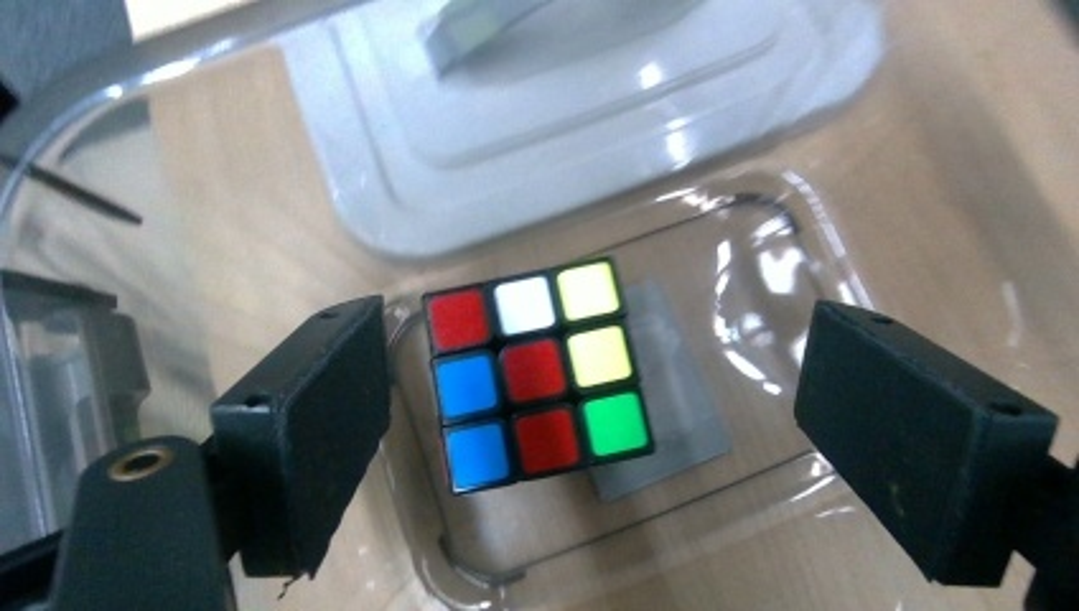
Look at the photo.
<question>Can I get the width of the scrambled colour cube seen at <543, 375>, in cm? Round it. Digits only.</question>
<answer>5</answer>
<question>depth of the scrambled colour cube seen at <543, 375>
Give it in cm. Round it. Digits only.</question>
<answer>15</answer>
